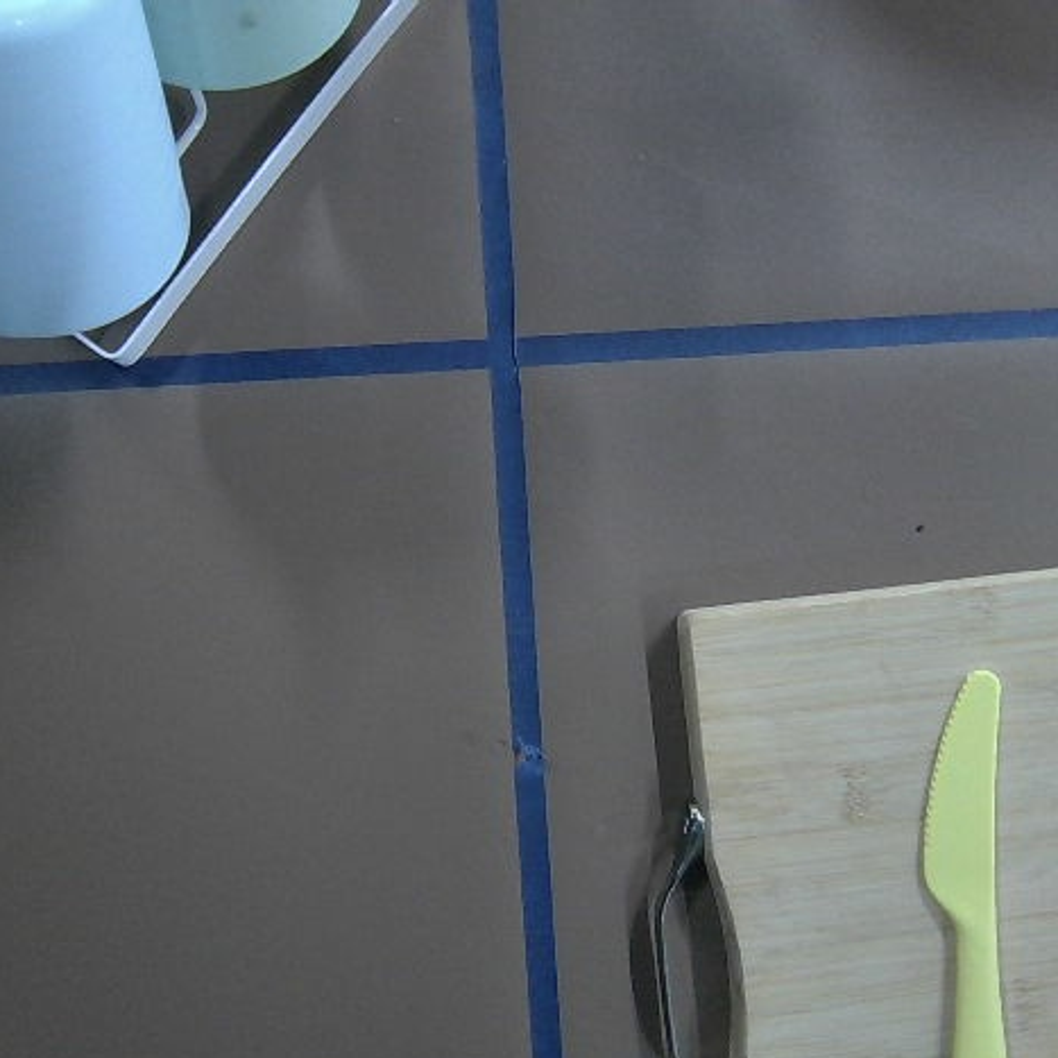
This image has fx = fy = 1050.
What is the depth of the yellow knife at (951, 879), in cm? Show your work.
Physical size ≈ 2.2 cm
Endpoints: (925, 880), (993, 878)
Apparent size = √((993 - 925)² + (880 - 878)²) = 68 px
Distance = focal length · physical size / apparent size = 1050 · 2.2 / 68 = 34.0 cm
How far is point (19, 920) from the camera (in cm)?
33.6
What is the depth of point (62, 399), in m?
0.343
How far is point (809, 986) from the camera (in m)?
0.334
